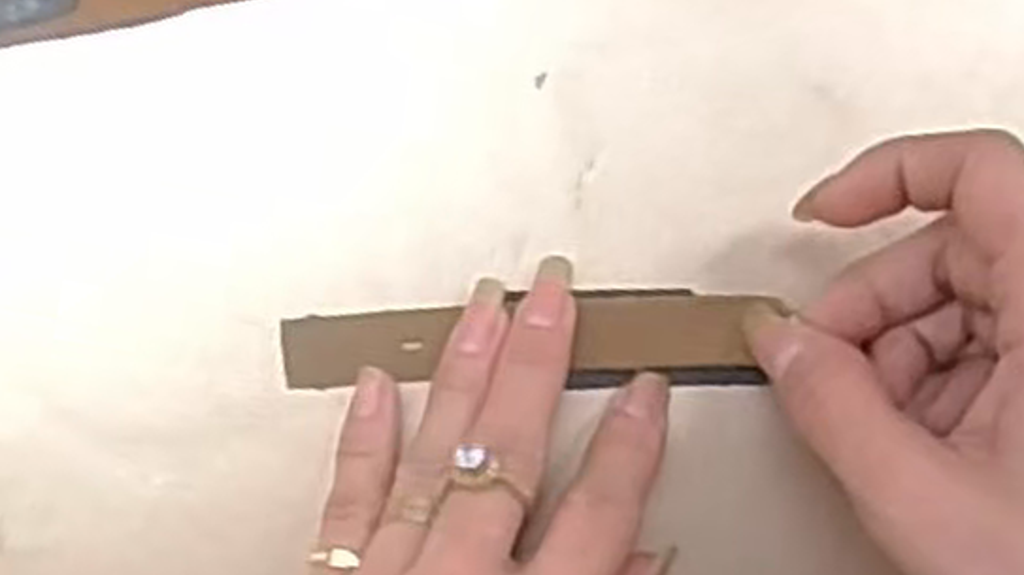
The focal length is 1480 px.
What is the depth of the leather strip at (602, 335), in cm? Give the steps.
Edges: (279, 342), (748, 335)
Actual span ≈ 10.7 cm
Span in pixels = √((748 - 279)² + (342 - 335)²) = 469 px
Depth = focal length · actual span / span in pixels = 1480 · 10.7 / 469 = 33.8 cm
